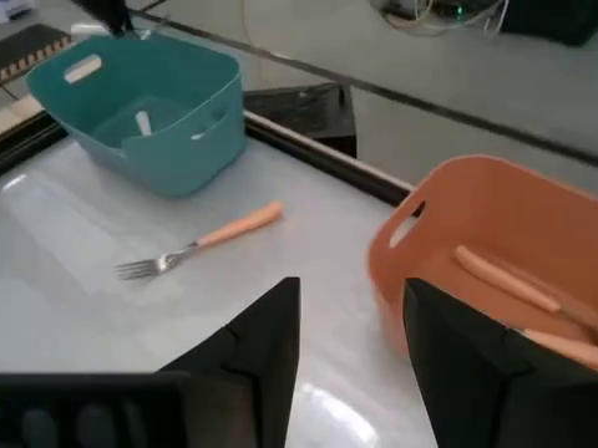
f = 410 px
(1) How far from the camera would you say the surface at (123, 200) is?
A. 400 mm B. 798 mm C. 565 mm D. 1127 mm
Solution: C
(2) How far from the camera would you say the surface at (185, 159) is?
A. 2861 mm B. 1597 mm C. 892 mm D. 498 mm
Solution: D
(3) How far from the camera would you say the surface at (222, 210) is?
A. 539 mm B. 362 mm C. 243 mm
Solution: A
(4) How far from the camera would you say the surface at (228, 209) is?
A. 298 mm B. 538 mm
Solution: B
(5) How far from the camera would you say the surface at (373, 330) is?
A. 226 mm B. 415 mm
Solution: B
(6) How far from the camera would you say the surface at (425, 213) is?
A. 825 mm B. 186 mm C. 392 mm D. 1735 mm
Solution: C
